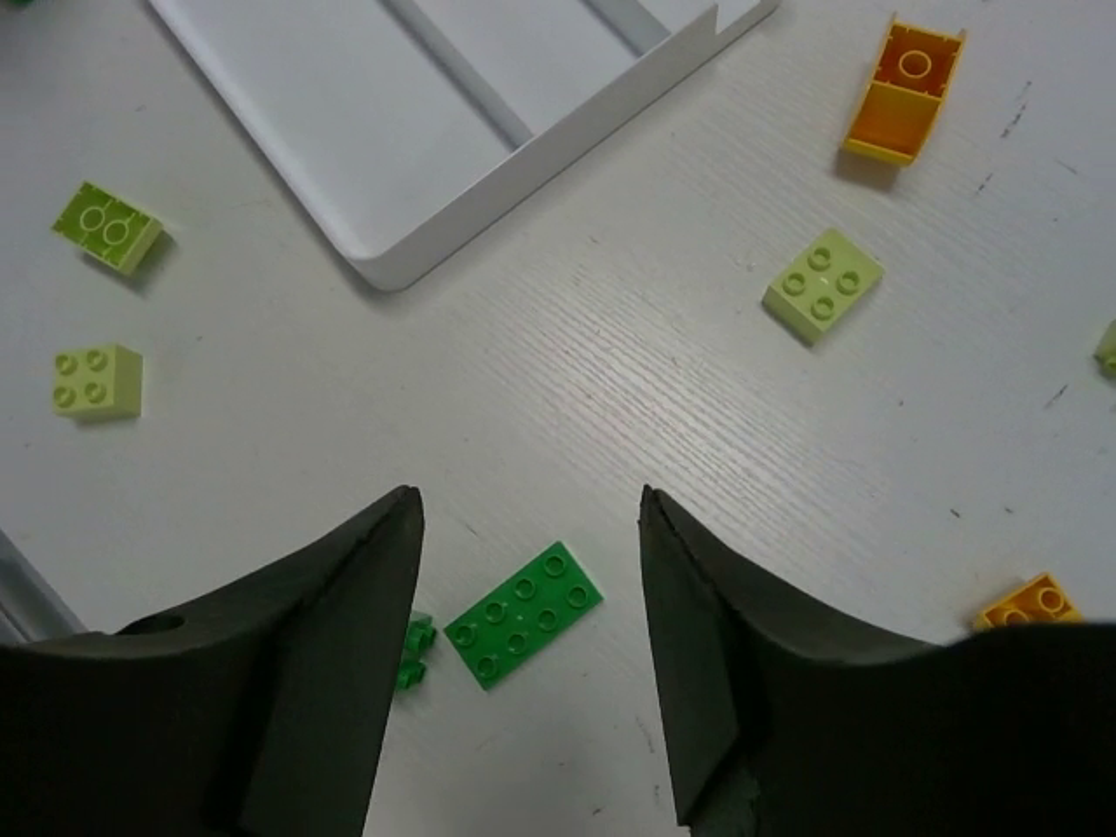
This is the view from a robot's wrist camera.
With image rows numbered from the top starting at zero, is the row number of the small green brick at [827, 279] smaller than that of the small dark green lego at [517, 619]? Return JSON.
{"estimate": "yes"}

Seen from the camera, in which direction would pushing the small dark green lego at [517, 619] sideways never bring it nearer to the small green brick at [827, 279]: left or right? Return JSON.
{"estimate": "left"}

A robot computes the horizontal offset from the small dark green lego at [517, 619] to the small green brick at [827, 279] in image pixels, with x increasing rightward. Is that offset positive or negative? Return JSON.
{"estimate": "positive"}

